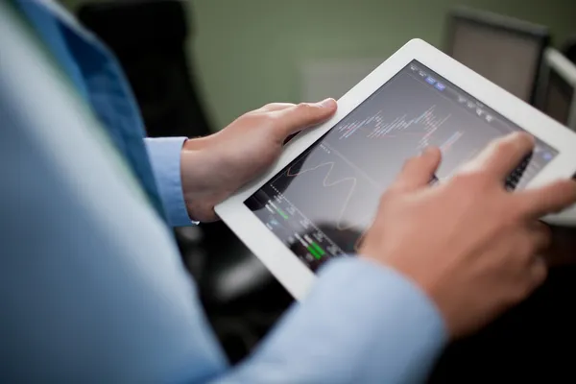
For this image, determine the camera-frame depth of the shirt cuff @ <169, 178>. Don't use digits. Twenty-eight inches.
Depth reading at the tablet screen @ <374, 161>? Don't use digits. Twenty-six inches.
